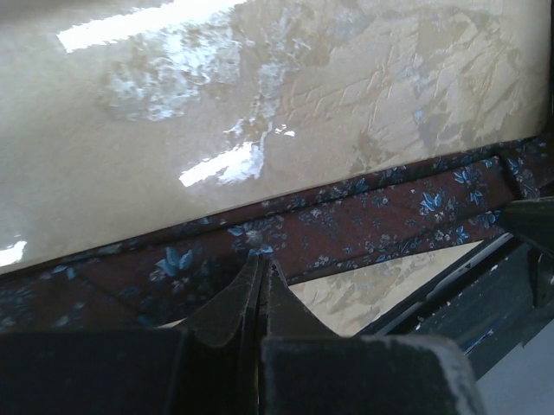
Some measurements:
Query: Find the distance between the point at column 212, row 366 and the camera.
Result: 4.4cm
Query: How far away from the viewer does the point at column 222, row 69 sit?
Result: 14.1cm
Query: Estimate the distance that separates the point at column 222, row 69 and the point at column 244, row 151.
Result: 3.6cm
